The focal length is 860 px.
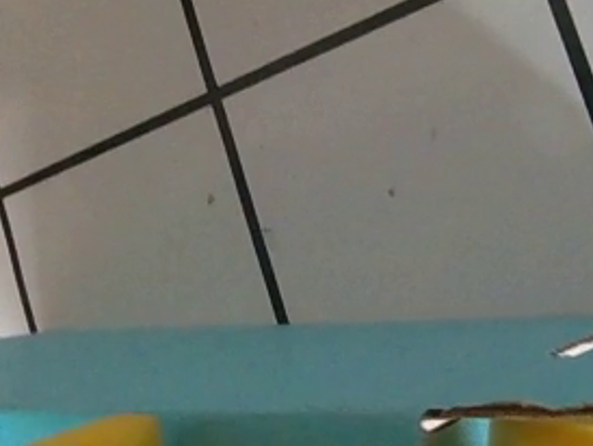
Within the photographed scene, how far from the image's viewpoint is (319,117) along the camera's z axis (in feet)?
0.758

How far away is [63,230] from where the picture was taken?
0.285 meters

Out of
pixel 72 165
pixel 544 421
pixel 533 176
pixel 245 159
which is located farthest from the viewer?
pixel 72 165

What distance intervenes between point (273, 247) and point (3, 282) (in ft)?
0.373

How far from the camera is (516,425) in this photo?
0.283 ft

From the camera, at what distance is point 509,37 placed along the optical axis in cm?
20.1

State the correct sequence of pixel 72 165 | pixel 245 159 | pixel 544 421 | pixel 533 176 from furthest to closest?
pixel 72 165 > pixel 245 159 > pixel 533 176 > pixel 544 421

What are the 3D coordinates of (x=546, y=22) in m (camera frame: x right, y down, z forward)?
(0.059, -0.047, 0.197)

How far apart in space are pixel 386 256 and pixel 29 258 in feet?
0.440

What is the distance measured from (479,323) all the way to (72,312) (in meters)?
0.144

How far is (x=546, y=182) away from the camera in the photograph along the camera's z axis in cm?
20.2

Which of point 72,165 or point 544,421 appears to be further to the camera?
point 72,165

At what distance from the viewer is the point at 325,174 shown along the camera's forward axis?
0.232 metres

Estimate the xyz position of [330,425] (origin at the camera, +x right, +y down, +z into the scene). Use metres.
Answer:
(0.003, 0.019, 0.082)

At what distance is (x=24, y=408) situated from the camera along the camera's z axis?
0.367ft

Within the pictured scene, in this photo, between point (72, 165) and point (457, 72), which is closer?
point (457, 72)

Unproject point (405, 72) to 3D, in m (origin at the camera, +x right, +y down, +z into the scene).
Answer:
(0.028, -0.039, 0.216)

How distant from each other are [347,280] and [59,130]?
0.114 metres

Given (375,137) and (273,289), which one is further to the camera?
(273,289)

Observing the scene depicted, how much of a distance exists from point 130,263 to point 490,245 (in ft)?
0.383

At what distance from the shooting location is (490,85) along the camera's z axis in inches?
8.09

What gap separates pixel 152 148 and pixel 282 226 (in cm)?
5.1

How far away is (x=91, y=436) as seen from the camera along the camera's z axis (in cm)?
8.7
